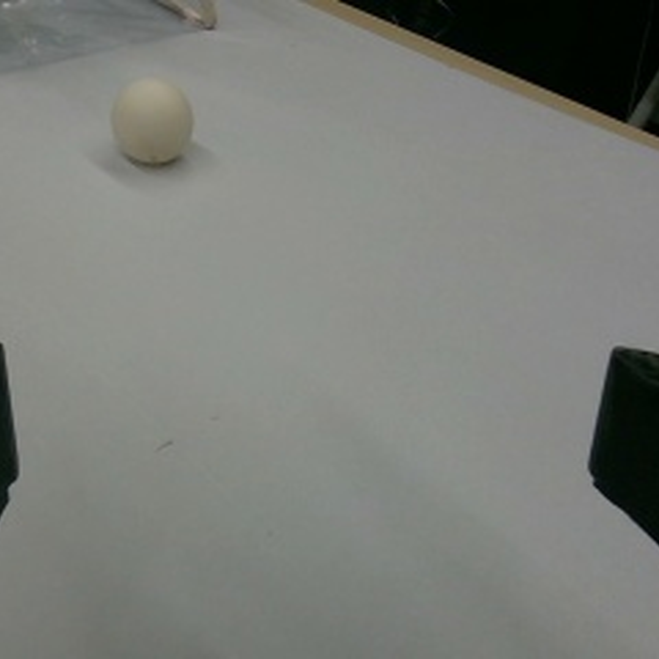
Does the white ball surpass 0.07 m in width? Yes or no?
Answer: no
Tell me how far into the scene the white ball sits, measured from the camera.
Answer: 0.276 m
